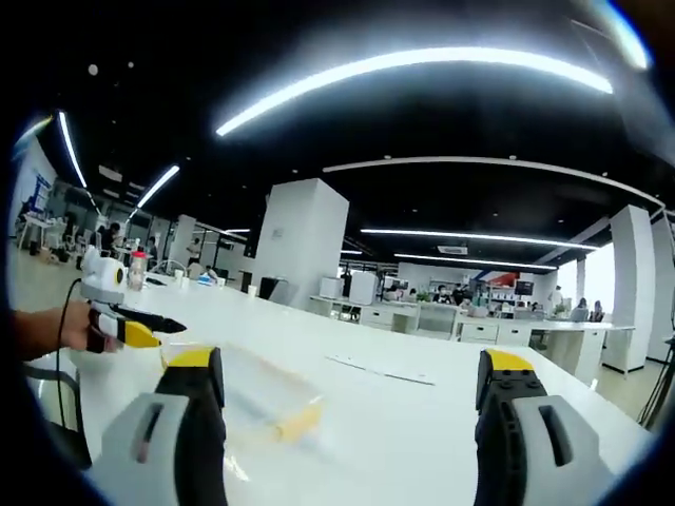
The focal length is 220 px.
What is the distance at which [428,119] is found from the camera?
2.013 metres

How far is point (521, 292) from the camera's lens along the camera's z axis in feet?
13.165

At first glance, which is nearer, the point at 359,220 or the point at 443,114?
the point at 443,114

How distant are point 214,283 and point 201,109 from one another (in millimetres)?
2318

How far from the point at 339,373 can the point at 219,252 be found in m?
5.919

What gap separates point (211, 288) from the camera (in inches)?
56.40

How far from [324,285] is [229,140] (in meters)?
2.629

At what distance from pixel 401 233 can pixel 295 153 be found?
9.897ft

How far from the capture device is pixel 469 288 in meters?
5.055

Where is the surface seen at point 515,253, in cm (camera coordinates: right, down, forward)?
(438.0, -8.3, 470.2)

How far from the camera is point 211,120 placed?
218.0 cm

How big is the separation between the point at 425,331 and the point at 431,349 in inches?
59.03

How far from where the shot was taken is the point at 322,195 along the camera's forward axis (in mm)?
3524

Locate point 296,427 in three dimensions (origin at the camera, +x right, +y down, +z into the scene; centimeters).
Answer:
(-4.4, 14.5, 14.4)

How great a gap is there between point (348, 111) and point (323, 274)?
2480mm

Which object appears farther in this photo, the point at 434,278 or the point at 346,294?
the point at 434,278

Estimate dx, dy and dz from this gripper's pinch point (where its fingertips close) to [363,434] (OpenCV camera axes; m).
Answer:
(0.007, 0.183, 0.099)

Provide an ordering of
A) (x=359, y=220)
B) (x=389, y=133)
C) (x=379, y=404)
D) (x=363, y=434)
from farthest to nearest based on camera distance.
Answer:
(x=359, y=220) → (x=389, y=133) → (x=379, y=404) → (x=363, y=434)

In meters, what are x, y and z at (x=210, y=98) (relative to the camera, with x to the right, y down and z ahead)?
(-1.688, -1.923, 1.784)

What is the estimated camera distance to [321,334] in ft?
2.669

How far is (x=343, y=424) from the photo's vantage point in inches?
9.81

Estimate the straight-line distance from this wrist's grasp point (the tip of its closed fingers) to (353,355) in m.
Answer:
0.530

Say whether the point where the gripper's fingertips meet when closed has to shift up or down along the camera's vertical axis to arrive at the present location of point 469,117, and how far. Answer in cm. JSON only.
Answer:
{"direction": "up", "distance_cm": 155.4}

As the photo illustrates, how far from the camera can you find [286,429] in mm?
132

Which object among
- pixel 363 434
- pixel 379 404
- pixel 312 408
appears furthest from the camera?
pixel 379 404

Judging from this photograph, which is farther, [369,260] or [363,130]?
[369,260]

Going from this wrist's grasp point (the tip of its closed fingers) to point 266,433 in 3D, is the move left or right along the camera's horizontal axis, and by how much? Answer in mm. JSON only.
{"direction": "left", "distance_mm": 74}
